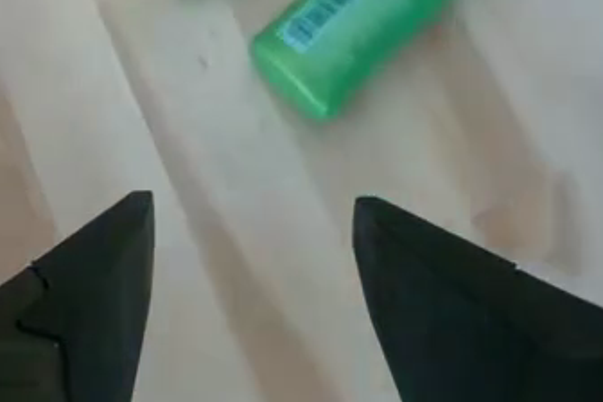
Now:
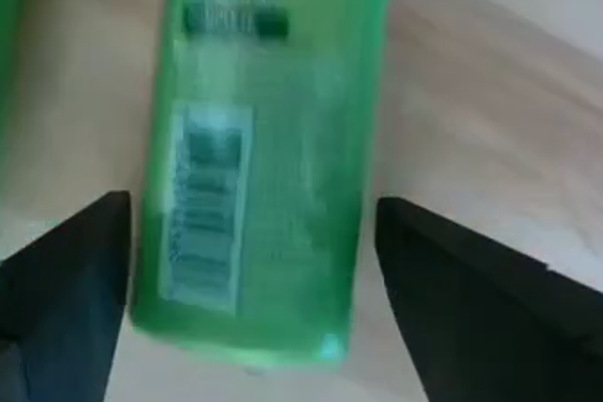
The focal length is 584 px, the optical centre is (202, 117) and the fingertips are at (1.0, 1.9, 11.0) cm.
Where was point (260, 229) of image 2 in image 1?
[334, 33]
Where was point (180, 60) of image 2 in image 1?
out of view
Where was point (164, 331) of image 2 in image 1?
[268, 46]
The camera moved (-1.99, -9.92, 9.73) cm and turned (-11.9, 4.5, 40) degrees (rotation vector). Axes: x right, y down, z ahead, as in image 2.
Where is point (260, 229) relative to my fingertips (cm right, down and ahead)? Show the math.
Match in image 1: (334, 33)
Lens distortion: small
Corrected for the turn = (334, 33) rotated by (11.9, -4.5, -40) degrees = (166, -140)
Shift in y = -140 − 229 = -369 px
Pixels from centre = -140 − 117 = -257 px
Depth = (focal length × move down − pixels from centre × move ahead) / shift = (584 × (-9.92) − (-257) × 9.73) / (-369) = (-5793.28 − (-2500.61)) / (-369) = -3292.67 / (-369) = 8.9 cm
Right of the camera = (x − centre x) × depth / focal length = (260 − 202) × 8.9 / 584 = 0.9 cm
Down from the camera = (y − centre y) × depth / focal length = (229 − 117) × 8.9 / 584 = 1.7 cm
Offset = (right, down, depth) − fingertips = (0.9, 1.7, 8.9) − (1.0, 1.9, 11.0) = (-0.1, -0.2, -2.1) cm
Between the fingers? yes
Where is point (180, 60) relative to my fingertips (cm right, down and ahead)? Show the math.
Match in image 1: out of view, so can't triangulate
Depth ≈ 9.2 cm
Right of the camera = (x − centre x) × depth / focal length = (180 − 202) × 9.2 / 584 = -0.3 cm
Down from the camera = (y − centre y) × depth / focal length = (60 − 117) × 9.2 / 584 = -0.9 cm
Offset = (right, down, depth) − fingertips = (-0.3, -0.9, 9.2) − (1.0, 1.9, 11.0) = (-1.3, -2.8, -1.8) cm
Between the fingers? no
